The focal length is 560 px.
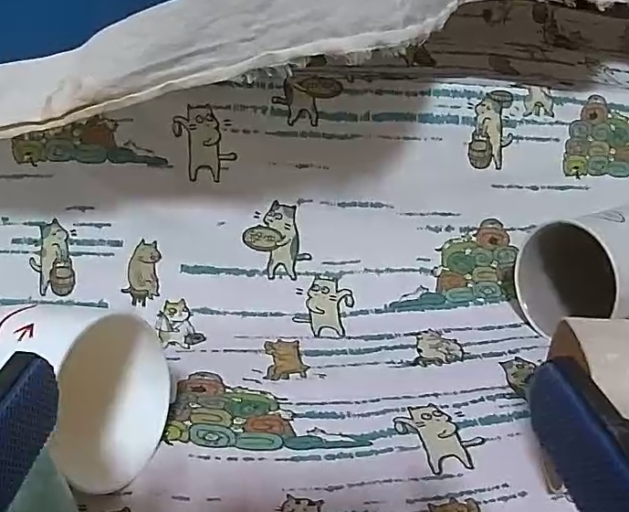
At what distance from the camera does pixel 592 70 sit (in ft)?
1.481

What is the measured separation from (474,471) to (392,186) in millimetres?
204

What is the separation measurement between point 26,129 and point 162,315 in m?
0.149

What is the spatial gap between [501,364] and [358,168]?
0.519 ft

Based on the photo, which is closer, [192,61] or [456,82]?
[192,61]

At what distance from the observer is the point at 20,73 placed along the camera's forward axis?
0.265m

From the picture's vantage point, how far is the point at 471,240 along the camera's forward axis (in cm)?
40.0

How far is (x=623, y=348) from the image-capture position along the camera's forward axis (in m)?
0.205

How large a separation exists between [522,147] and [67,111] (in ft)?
0.993

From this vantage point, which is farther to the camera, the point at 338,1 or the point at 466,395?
the point at 466,395

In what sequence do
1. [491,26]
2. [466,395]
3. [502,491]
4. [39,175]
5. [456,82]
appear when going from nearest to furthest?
[502,491] < [466,395] < [39,175] < [456,82] < [491,26]

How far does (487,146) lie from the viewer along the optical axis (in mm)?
378

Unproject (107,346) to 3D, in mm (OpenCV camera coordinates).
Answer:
(-91, 42, 236)

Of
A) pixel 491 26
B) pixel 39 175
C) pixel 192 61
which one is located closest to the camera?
pixel 192 61

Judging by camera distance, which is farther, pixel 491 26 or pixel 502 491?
pixel 491 26

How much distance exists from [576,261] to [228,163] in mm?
254

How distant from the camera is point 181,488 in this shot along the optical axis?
0.225 metres

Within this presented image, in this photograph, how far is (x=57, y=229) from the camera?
0.358 meters

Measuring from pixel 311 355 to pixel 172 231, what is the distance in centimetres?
12.4

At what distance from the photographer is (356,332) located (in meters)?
0.359

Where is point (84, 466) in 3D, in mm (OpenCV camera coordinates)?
(-97, 93, 216)

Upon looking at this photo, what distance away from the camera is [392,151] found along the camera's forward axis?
1.221 feet

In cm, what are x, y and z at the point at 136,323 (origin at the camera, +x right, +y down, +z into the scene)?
(-7.5, 2.9, 22.9)
